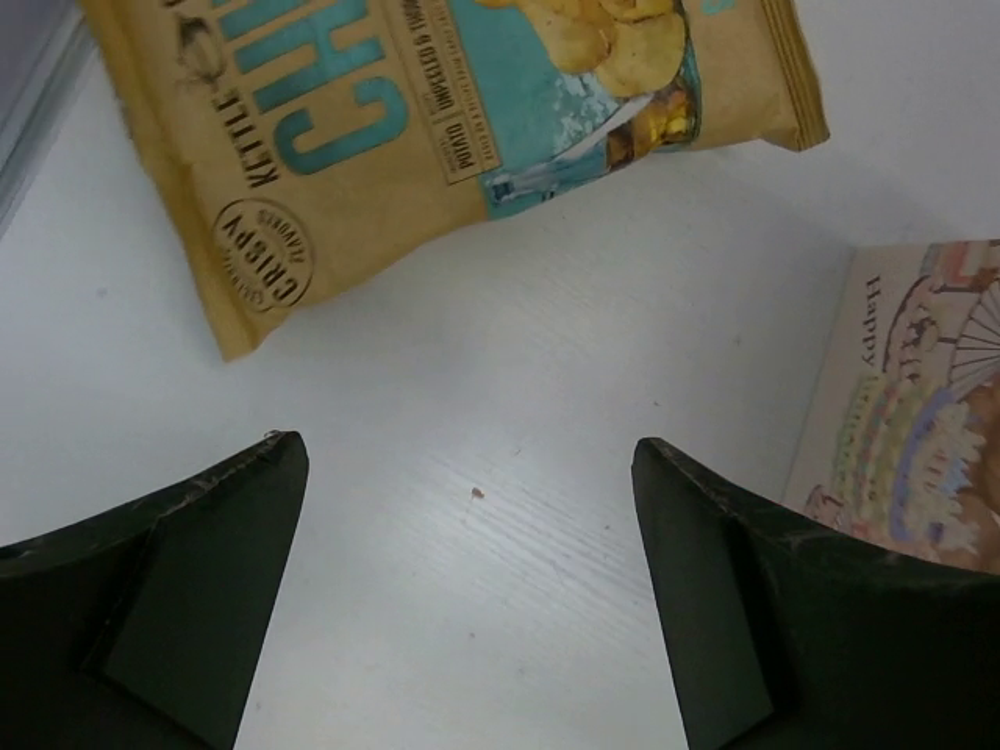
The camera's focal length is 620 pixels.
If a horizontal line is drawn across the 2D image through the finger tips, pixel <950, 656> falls below it.
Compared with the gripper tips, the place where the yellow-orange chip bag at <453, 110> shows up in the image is higher.
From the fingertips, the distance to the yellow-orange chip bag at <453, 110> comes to 132 mm.
